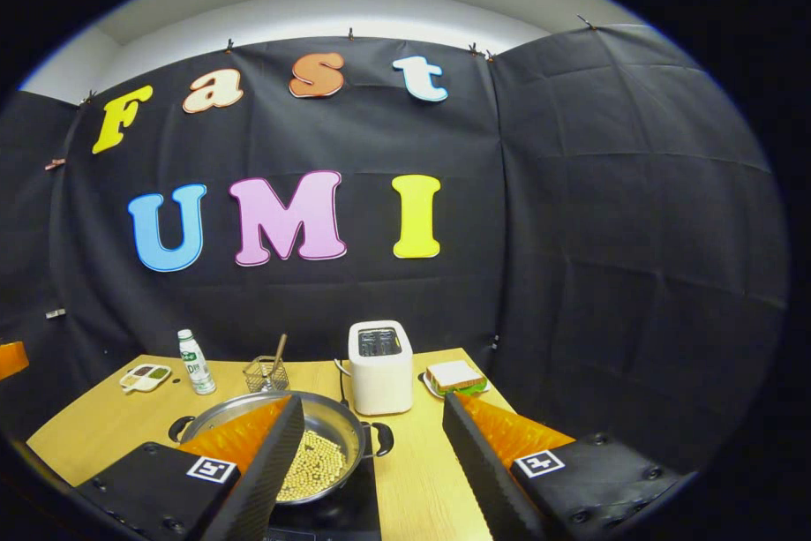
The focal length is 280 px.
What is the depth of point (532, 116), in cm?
79.3
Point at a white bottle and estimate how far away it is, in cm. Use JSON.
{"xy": [195, 363], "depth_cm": 59.7}
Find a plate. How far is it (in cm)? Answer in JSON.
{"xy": [433, 386], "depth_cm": 60.2}
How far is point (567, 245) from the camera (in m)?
0.761
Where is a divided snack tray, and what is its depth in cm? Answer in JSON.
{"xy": [146, 378], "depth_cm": 61.9}
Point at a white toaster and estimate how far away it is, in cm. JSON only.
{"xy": [381, 364], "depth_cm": 50.7}
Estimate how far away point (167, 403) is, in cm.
53.7
